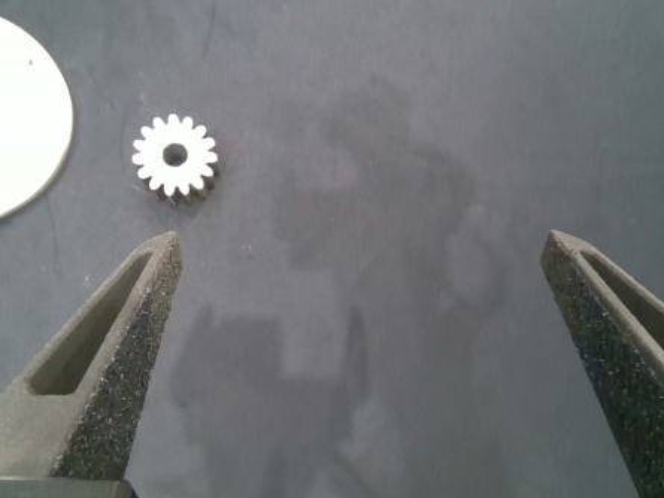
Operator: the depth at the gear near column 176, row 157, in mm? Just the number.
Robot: 316
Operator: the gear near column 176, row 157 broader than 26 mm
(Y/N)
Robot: Y
